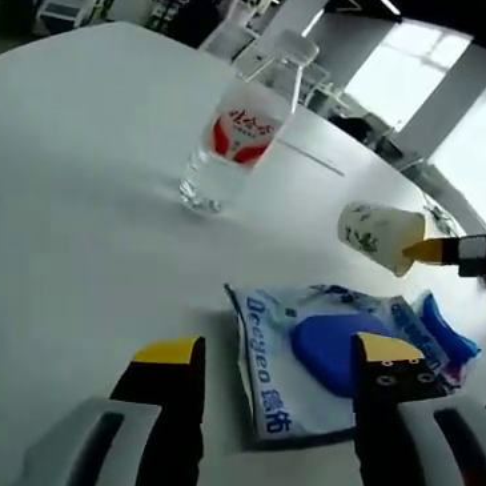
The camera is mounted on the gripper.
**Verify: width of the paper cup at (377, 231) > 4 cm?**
yep

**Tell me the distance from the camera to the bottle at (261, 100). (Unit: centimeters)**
19.5 cm

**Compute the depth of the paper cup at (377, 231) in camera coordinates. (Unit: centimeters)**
26.6 cm

